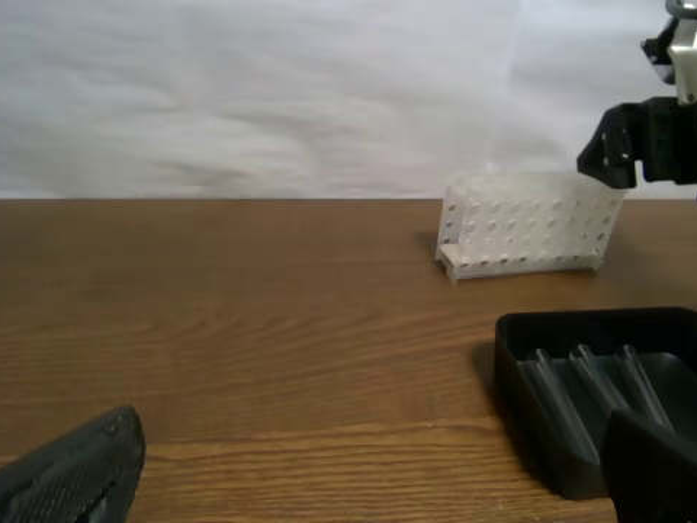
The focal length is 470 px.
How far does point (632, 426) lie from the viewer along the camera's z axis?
0.274 feet

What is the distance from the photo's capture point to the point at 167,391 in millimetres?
335

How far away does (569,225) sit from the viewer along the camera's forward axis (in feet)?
1.544

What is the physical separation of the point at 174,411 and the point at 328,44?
43.0cm

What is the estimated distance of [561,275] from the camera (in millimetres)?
490

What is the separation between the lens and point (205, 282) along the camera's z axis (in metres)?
0.454

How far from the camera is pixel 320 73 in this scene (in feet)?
1.845

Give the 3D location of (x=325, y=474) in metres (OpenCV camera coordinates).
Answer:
(-0.013, 0.128, 0.282)

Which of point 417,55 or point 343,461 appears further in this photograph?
point 417,55

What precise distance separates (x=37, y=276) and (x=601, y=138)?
0.528 meters

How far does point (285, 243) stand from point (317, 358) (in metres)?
0.189

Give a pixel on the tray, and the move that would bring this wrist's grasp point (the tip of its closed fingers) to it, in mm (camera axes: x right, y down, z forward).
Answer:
(524, 392), offset (112, 50, 207)

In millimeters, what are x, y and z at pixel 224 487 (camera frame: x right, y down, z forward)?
(-71, 130, 273)

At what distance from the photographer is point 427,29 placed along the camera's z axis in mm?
548

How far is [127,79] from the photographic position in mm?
547

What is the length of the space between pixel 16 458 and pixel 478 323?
344 mm

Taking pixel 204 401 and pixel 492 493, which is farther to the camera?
pixel 204 401
